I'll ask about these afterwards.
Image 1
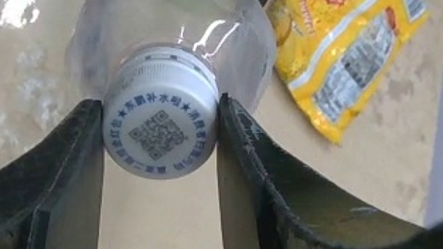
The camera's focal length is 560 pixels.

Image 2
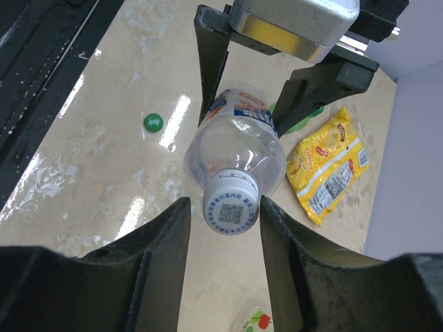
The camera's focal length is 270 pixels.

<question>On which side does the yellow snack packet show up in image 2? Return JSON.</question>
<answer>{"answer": "right"}</answer>
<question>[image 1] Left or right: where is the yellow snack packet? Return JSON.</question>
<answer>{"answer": "right"}</answer>
